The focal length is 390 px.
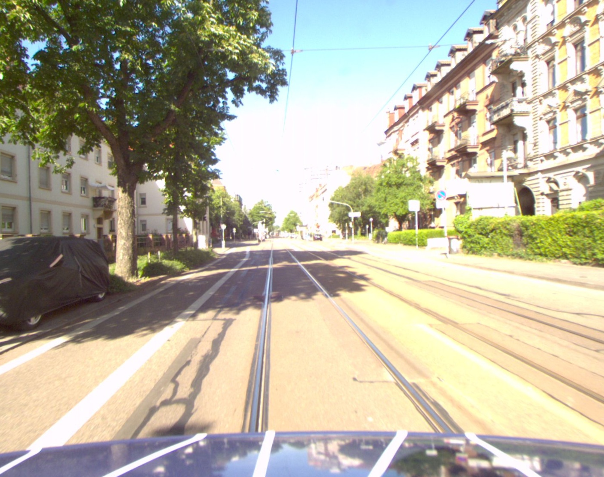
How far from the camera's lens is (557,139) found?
2537 cm

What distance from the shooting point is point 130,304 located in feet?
32.1

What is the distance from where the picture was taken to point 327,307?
865 centimetres

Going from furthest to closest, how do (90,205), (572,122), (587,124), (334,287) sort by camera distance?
(90,205)
(587,124)
(572,122)
(334,287)

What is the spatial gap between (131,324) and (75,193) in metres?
25.5

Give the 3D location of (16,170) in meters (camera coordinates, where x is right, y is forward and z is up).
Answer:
(-16.90, 21.50, 4.01)

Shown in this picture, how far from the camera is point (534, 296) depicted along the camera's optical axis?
32.4ft

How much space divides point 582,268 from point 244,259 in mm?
16638

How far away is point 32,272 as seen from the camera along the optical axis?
6867 mm

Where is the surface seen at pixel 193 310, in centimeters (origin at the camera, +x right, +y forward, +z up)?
(-249, 859, -162)

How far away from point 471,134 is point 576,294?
27254mm

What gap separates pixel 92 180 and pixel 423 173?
1337 inches

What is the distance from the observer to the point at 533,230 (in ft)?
56.0

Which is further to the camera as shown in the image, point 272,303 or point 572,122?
point 572,122

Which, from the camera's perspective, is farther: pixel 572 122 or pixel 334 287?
pixel 572 122

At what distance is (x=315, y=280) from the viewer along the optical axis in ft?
44.7

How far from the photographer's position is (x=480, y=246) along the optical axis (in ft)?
70.6

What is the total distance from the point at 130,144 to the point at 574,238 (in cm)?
1660

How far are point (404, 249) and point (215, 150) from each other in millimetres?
16535

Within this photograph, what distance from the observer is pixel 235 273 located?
644 inches

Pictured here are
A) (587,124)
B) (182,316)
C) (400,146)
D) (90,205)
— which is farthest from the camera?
(400,146)

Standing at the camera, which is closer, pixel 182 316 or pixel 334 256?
pixel 182 316

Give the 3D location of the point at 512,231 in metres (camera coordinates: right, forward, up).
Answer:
(9.49, 18.74, 0.33)
